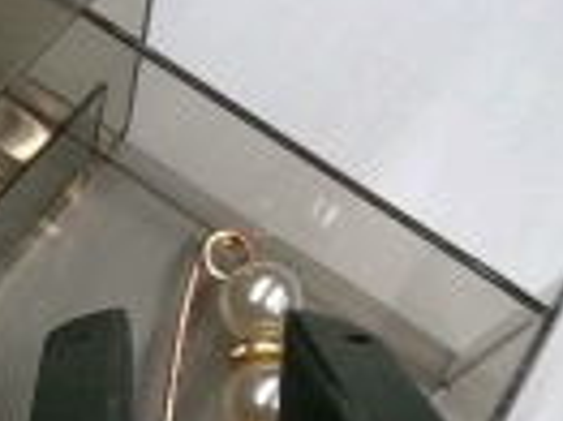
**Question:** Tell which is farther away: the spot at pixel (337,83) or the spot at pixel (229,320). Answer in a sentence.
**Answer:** Between the spot at pixel (229,320) and the spot at pixel (337,83), the one that lies farther from the camera is the spot at pixel (337,83).

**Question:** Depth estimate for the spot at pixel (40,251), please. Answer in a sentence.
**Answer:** Relative to the camera, the spot at pixel (40,251) sits at a depth of 13.8 centimeters.

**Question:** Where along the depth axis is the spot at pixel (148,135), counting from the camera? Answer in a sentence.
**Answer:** The estimated depth of the spot at pixel (148,135) from the camera is 13.7 centimeters.

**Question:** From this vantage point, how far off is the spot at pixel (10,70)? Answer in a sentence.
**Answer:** The picture puts the spot at pixel (10,70) at a depth of 10.5 centimeters.

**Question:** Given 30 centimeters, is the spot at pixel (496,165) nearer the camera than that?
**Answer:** yes

